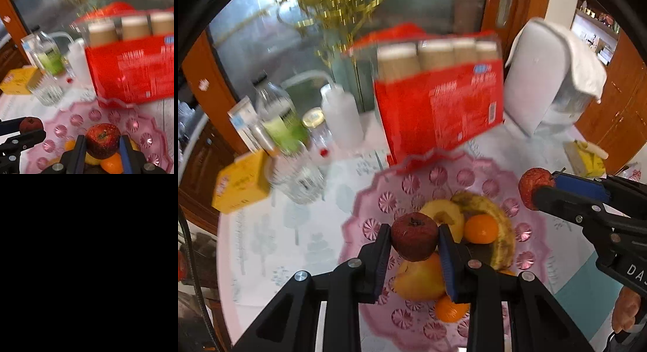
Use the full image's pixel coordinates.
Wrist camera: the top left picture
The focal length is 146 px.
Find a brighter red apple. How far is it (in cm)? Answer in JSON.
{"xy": [102, 143], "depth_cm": 11.8}
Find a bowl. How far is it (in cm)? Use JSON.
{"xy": [152, 140], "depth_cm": 24.9}
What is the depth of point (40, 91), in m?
0.408
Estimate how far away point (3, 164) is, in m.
0.094
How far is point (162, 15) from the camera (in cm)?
24.6
